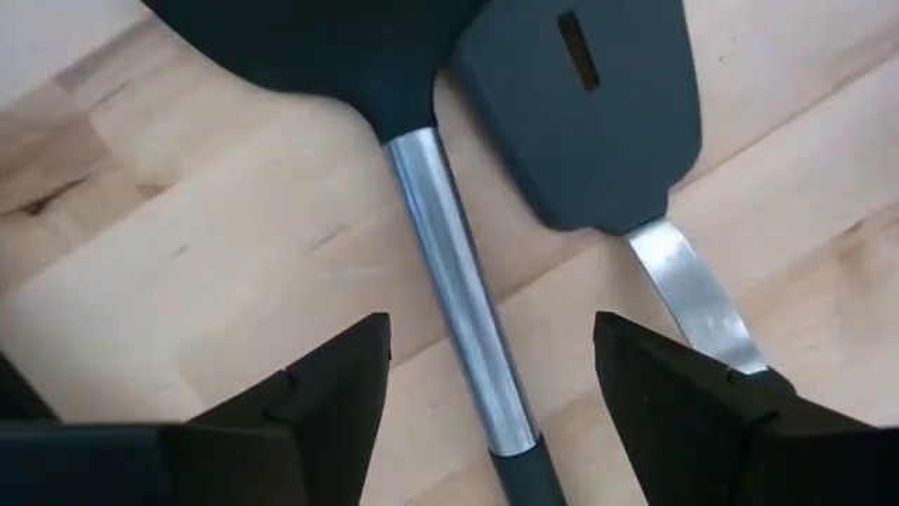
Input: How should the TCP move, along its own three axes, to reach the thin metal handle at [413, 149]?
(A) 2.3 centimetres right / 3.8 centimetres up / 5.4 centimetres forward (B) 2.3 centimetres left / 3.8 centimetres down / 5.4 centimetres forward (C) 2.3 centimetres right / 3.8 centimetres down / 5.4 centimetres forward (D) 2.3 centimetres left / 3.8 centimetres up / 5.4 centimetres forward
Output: (D) 2.3 centimetres left / 3.8 centimetres up / 5.4 centimetres forward
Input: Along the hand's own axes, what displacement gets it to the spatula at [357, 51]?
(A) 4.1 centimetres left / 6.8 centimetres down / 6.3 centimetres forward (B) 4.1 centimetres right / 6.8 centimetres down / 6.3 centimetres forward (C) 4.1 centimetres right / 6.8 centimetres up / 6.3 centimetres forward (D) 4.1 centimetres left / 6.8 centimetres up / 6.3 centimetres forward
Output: (D) 4.1 centimetres left / 6.8 centimetres up / 6.3 centimetres forward
